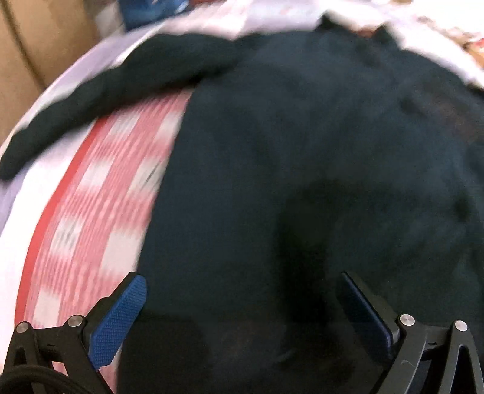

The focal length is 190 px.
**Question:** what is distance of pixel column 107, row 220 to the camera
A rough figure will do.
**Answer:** 18 centimetres

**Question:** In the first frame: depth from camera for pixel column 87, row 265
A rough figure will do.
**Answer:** 15 centimetres

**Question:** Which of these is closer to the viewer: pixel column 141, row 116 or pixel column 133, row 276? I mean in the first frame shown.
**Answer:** pixel column 133, row 276

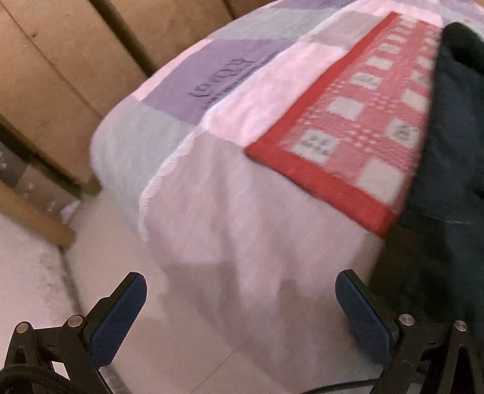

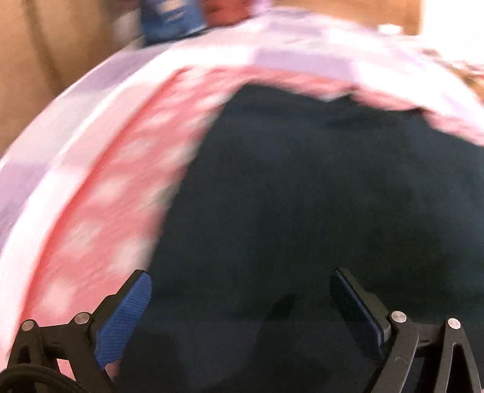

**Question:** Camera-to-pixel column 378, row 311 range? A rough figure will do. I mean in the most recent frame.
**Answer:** 5 centimetres

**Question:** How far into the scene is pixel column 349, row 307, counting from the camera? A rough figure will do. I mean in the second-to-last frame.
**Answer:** 7 centimetres

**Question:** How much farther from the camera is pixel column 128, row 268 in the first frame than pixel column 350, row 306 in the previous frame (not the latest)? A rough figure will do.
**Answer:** 8 centimetres

